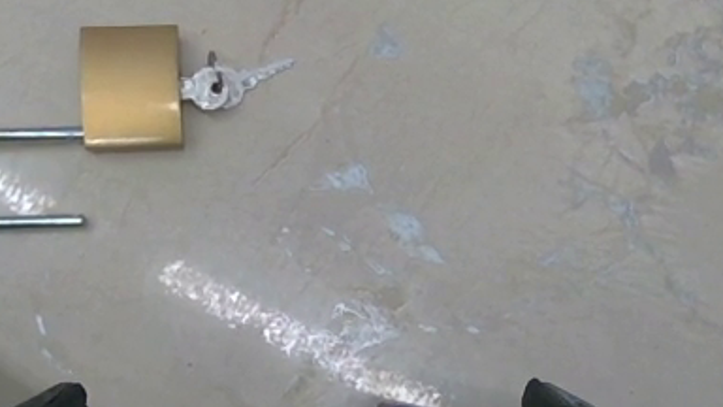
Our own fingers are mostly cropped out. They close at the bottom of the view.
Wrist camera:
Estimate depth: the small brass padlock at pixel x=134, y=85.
33.7 centimeters
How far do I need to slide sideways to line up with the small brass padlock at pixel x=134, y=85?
7.9 centimeters left
